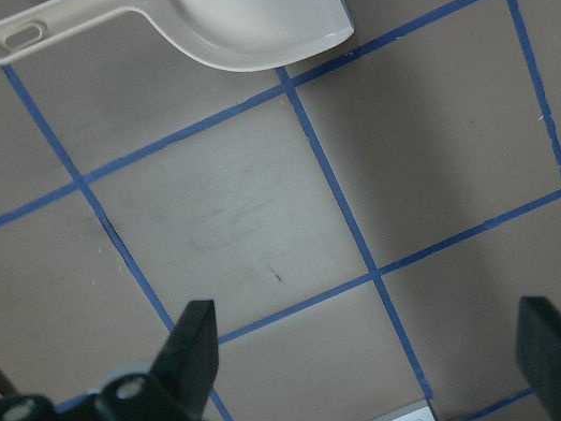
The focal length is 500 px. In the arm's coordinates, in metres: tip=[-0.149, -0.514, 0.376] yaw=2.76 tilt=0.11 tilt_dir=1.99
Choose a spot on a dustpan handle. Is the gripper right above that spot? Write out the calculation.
Dustpan handle: pixel (37, 28)
Spot straight below the gripper: (320, 116)
Gap right in the image: about -0.236 m
Gap up in the image: about 0.091 m
Image right, in the arm's axes = (cos(yaw), sin(yaw)) = (cos(2.76), sin(2.76)) = (-0.928, 0.372)
Image up, in the arm's axes = (-sin(yaw), cos(yaw)) = (-0.372, -0.928)
Move = gap right * image right + gap up * image up = -0.236 * (-0.928, 0.372) + 0.091 * (-0.372, -0.928) = (0.185, -0.172) m
New position = tip + move = (-0.149, -0.514) + (0.185, -0.172) = (0.036, -0.686) m
Length of the move = sqrt(0.185^2 + (-0.172)^2) = 0.253 m
Lined up (within 0.02 m)? 0.253 >= 0.02, so no
